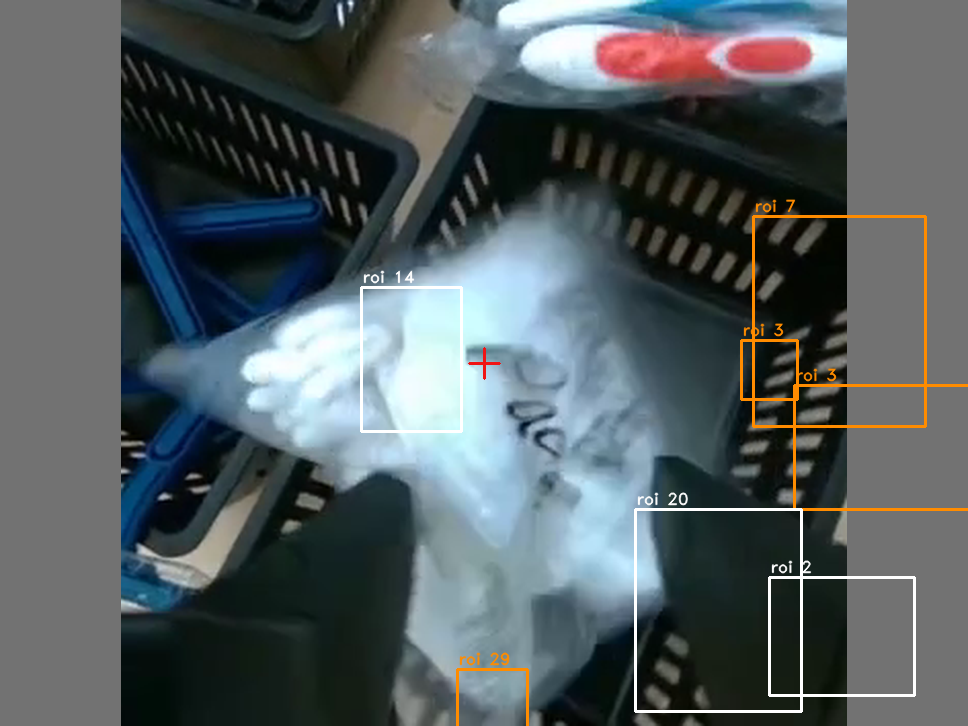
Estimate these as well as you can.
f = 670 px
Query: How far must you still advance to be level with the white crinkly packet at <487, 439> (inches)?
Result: 0.6 inches
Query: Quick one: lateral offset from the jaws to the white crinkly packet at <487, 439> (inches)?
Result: left 0.3 inches
